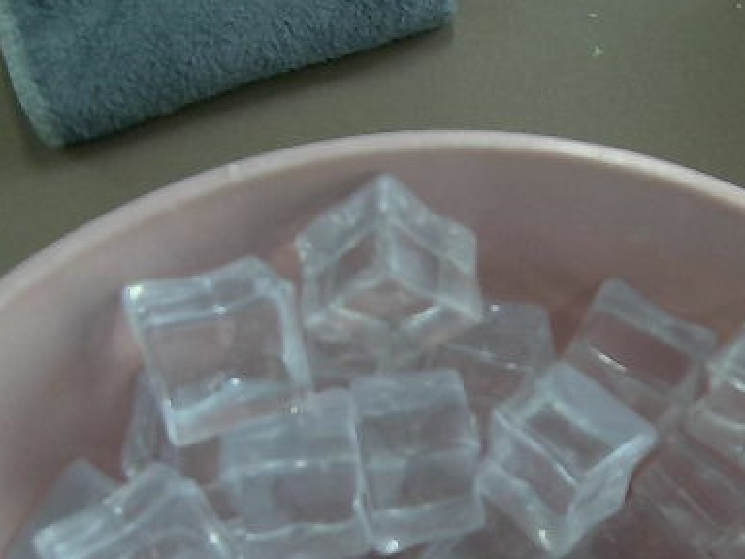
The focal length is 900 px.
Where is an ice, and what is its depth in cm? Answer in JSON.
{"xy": [216, 334], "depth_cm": 14.7}
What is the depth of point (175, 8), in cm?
25.2
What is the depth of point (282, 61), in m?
0.252
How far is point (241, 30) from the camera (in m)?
0.249
